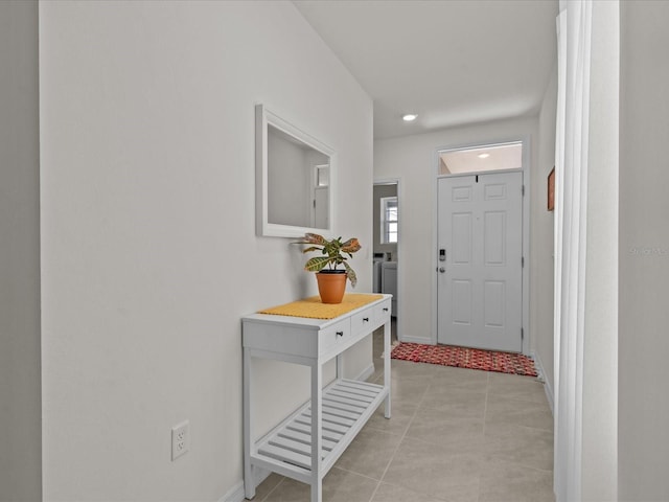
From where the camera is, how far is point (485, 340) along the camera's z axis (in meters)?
4.26

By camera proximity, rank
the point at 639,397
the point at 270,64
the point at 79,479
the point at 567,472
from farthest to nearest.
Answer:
the point at 270,64 → the point at 567,472 → the point at 79,479 → the point at 639,397

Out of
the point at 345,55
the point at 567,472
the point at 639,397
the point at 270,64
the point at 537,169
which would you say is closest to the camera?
the point at 639,397

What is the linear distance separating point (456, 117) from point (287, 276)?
287cm

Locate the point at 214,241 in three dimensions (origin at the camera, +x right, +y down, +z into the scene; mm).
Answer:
(-506, -42, 1592)

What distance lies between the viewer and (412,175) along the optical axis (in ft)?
14.9

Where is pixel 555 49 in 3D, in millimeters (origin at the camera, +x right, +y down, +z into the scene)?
(1551, -1412, 2639)

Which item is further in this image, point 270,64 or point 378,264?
point 378,264

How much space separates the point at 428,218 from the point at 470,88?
1576 mm

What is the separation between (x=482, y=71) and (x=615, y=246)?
2487 mm

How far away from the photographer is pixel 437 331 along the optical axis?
4.47 meters

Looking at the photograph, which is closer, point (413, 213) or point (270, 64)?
point (270, 64)

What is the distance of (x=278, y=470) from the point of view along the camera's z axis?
1.68 m

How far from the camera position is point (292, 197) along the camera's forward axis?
85.8 inches

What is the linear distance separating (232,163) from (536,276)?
11.4 ft

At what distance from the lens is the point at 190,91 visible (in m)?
1.46

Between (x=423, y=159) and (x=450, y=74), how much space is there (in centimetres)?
147

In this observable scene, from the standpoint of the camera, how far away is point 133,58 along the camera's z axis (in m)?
1.23

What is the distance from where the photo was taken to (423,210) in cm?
450

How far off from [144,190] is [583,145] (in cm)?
141

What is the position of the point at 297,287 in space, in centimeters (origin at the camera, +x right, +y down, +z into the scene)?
(-22, 22, 226)

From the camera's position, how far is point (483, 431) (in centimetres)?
239

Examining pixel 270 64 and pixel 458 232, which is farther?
pixel 458 232
